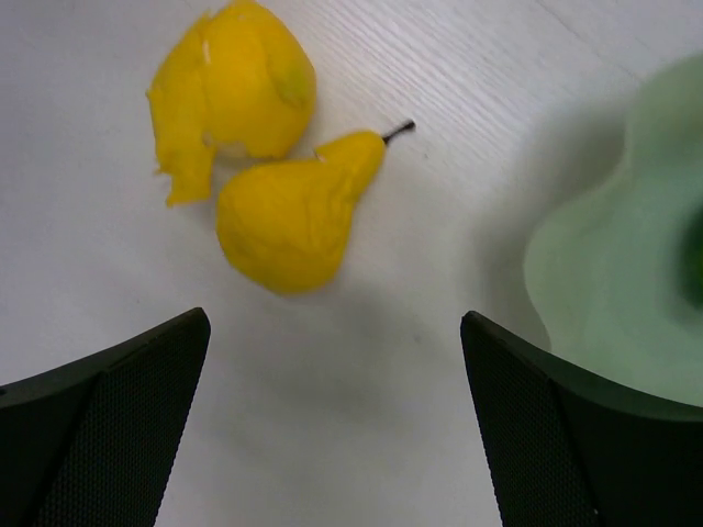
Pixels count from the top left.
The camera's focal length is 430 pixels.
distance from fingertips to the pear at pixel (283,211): 0.050 meters
